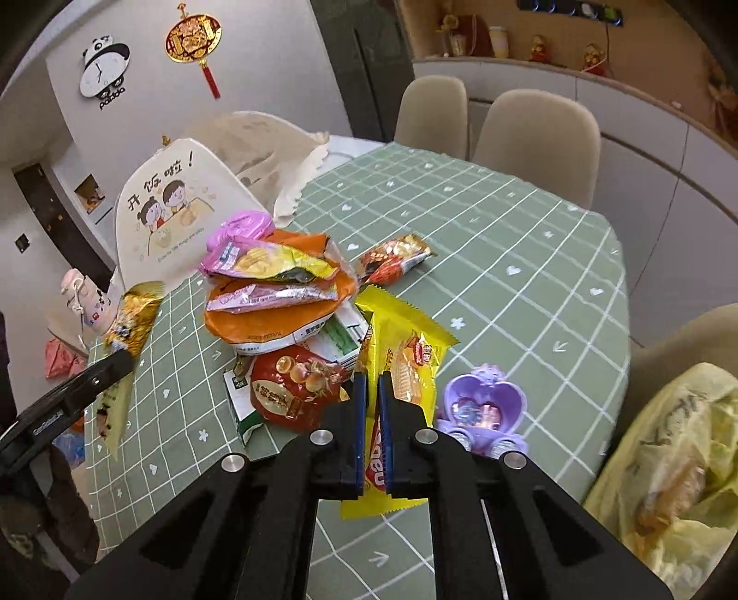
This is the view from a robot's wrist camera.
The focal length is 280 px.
Out of the long yellow wafer wrapper at column 406, row 356 and pixel column 336, row 335, which is closer in? -> long yellow wafer wrapper at column 406, row 356
So how far away from us is pixel column 447, row 242 in this picture in centimetres? Number only. -> 35.0
Check whether the distance from the camera to pixel column 343, row 76 is below 90 cm. -> No
How far away from the viewer does pixel column 455, row 346 sit in centimetres? Number only. -> 26.0
Which one's further back, pixel column 255, row 319 or pixel column 380, row 381? -> pixel column 255, row 319
Tell me the distance between the camera and pixel column 462, row 223. (in centimetres) Number only. -> 36.9
